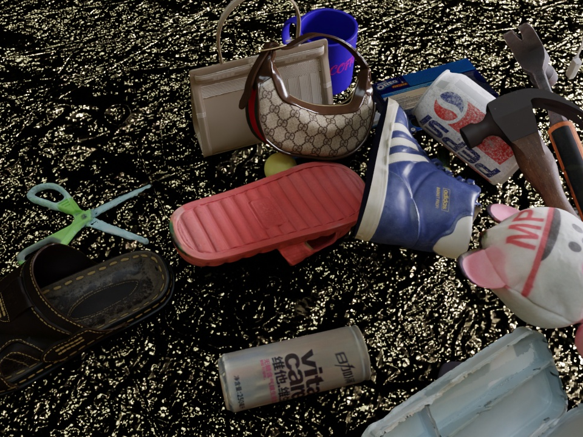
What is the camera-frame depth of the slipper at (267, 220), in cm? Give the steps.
Edges: (177, 252), (364, 187)
Actual size across the line of sight ≈ 21.8 cm
Apparent size = √((364 − 177)² + (252 − 187)²) = 198 px
Focal length ≈ 560 px
Depth = focal length × actual size ÷ apparent size = 560 × 21.8 ÷ 198 = 61.7 cm
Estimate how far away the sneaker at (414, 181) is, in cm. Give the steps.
Edges: (393, 99), (363, 241)
Actual size across the line of sight ≈ 16.0 cm
Apparent size = √((393 − 363)² + (241 − 99)²) = 145 px
Depth = focal length × actual size ÷ apparent size = 560 × 16.0 ÷ 145 = 61.8 cm
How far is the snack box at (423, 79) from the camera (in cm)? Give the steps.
Edges: (381, 98), (482, 76)
Actual size across the line of sight ≈ 13.8 cm
Apparent size = √((482 − 381)² + (98 − 76)²) = 103 px
Depth = focal length × actual size ÷ apparent size = 560 × 13.8 ÷ 103 = 75.0 cm
